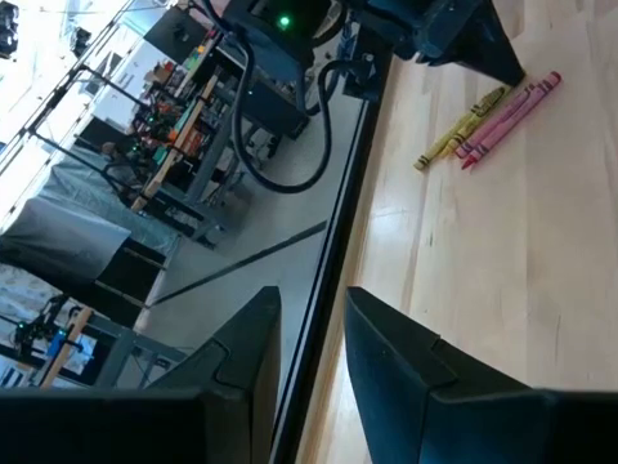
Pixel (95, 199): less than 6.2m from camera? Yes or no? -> yes
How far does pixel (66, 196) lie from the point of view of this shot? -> about 3.1m
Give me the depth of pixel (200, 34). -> about 3.4m
